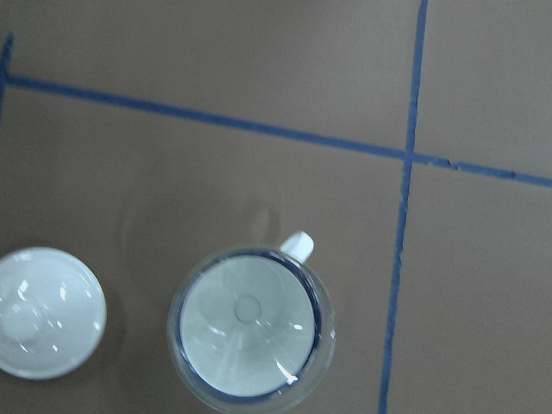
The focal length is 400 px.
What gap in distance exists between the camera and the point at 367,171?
1.381 feet

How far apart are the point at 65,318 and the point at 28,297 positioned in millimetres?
36

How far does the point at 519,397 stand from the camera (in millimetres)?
441

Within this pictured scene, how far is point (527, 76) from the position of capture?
1.509 feet

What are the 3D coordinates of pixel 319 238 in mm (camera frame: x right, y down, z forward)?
(44, 30, 409)

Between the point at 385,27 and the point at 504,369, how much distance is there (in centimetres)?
39.7

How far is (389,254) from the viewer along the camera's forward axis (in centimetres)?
42.1

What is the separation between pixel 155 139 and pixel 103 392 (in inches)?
9.52

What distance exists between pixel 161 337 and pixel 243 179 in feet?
0.56

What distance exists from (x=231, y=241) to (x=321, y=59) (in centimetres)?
21.1

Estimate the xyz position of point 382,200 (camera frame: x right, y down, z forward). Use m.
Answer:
(0.112, -0.009, 0.422)

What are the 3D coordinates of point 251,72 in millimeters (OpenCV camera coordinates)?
(-25, -138, 405)

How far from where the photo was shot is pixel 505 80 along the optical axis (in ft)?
1.49

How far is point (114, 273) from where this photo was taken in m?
0.38

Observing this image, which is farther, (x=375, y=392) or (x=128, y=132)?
(x=375, y=392)

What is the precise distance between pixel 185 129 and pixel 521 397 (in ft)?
1.52

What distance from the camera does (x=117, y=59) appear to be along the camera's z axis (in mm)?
384

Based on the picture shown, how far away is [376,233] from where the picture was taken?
0.42 m

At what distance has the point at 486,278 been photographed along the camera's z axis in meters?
0.44

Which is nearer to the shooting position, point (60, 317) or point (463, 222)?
point (60, 317)

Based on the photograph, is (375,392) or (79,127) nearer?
(79,127)
